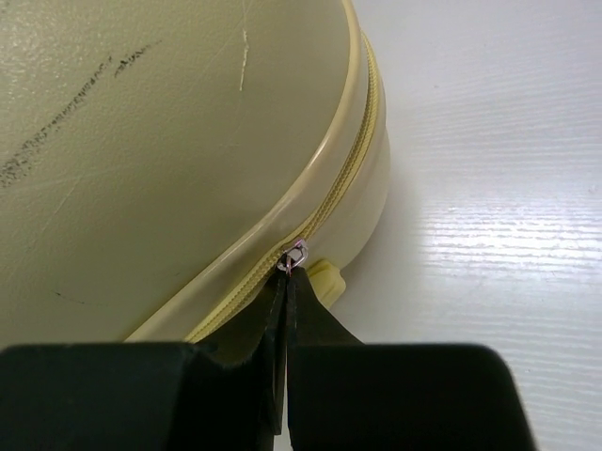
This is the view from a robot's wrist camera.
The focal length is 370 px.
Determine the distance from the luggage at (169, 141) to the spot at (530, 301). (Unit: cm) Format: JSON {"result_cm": 21.1}
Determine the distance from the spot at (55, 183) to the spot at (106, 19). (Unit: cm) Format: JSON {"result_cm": 4.3}
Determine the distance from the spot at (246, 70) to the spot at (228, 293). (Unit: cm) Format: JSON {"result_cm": 7.0}
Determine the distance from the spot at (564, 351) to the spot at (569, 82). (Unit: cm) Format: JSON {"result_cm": 17.3}
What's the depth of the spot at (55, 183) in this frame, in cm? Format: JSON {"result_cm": 9.3}
